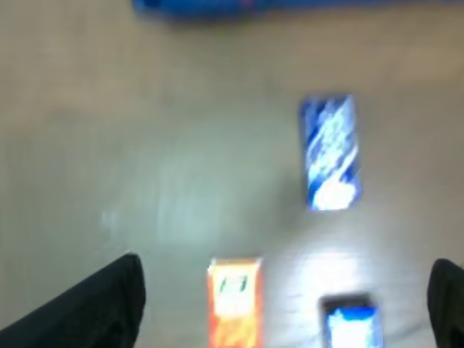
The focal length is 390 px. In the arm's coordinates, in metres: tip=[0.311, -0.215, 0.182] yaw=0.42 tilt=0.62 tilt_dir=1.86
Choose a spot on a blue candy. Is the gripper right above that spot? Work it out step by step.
Blue candy: at (330, 152)
Where the gripper would land: (270, 226)
Offset right in the image ≈ 0.040 m
Offset up in the image ≈ 0.053 m
Image right, in the arm's axes = (cos(yaw), sin(yaw)) = (cos(0.42), sin(0.42)) = (0.913, 0.408)
Image up, in the arm's axes = (-sin(yaw), cos(yaw)) = (-0.408, 0.913)
Move = offset right × image right + offset up × image up = 0.040 × (0.913, 0.408) + 0.053 × (-0.408, 0.913) = (0.015, 0.065) m
Goal = tip + move = (0.311, -0.215) + (0.015, 0.065) = (0.326, -0.150) m
Length of the move = √(0.015² + 0.065²) = 0.067 m
Lined up (within 0.02 m)? 0.067 ≥ 0.02, so no
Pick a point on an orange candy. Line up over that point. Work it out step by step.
Orange candy: at (235, 306)
Where the gripper would land: (270, 226)
Offset right in the image ≈ -0.024 m
Offset up in the image ≈ -0.057 m
Image right, in the arm's axes = (cos(yaw), sin(yaw)) = (cos(0.42), sin(0.42)) = (0.913, 0.408)
Image up, in the arm's axes = (-sin(yaw), cos(yaw)) = (-0.408, 0.913)
Move = offset right × image right + offset up × image up = -0.024 × (0.913, 0.408) + (-0.057) × (-0.408, 0.913) = (0.001, -0.062) m
Goal = tip + move = (0.311, -0.215) + (0.001, -0.062) = (0.312, -0.277) m
Length of the move = √(0.001² + (-0.062)²) = 0.062 m
Lined up to begin with (within 0.02 m)? 0.062 ≥ 0.02, so no
